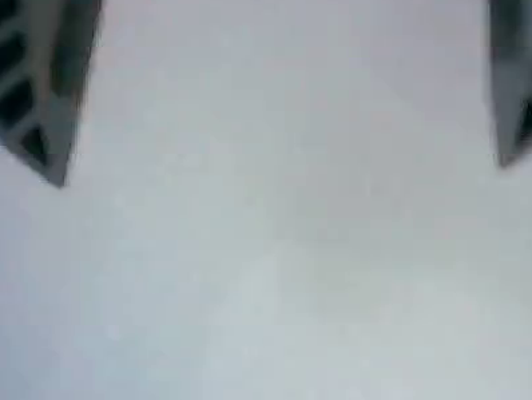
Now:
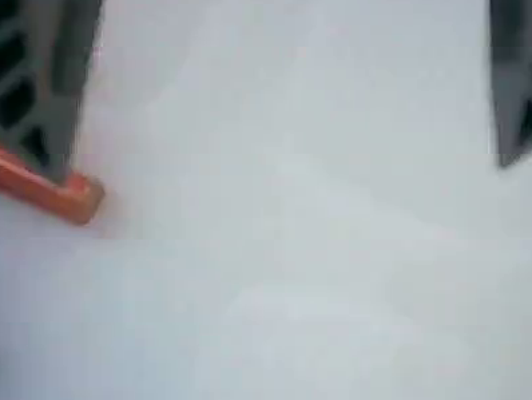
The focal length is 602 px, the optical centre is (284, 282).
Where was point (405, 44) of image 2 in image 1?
out of view
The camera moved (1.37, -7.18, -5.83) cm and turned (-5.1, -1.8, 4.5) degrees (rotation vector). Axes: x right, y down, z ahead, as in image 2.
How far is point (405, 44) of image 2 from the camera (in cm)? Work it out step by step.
Same point in image 1: out of view, so can't triangulate
Depth ≈ 24.2 cm
